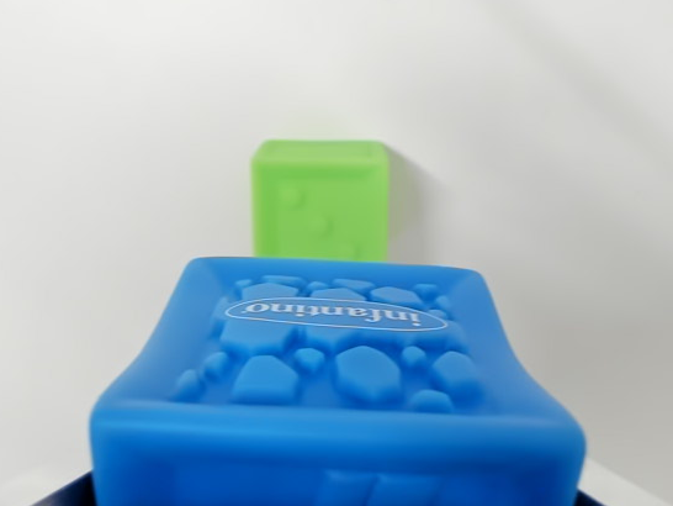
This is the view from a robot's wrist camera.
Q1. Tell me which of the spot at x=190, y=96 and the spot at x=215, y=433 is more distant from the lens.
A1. The spot at x=190, y=96, it's more distant.

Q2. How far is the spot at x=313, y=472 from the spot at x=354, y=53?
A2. 226 mm

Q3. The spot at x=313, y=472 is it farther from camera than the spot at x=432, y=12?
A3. No.

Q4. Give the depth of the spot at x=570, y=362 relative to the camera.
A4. That's 311 mm.

